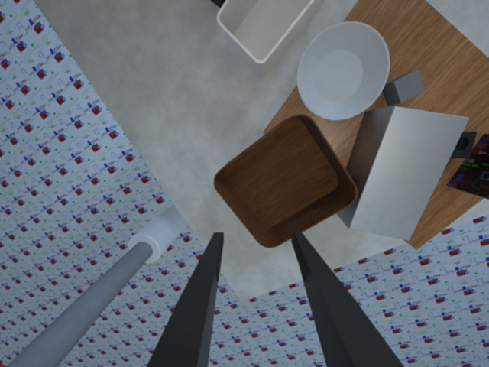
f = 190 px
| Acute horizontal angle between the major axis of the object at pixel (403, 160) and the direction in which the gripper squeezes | 81 degrees |
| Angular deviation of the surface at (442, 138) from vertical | 90 degrees |
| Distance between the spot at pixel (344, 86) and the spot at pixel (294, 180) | 199 mm |
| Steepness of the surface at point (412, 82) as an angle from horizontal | 0 degrees |
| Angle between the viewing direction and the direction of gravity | 17 degrees |
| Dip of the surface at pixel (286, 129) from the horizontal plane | 0 degrees |
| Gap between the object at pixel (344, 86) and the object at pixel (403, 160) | 7 mm |
